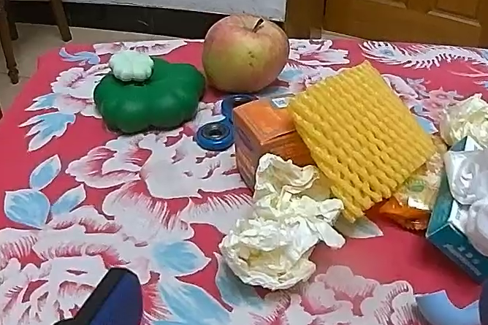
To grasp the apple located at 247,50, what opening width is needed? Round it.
7 cm, roughly.
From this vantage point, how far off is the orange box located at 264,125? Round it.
About 26 cm from the camera.
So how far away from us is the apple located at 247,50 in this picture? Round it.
The depth is 35 cm.
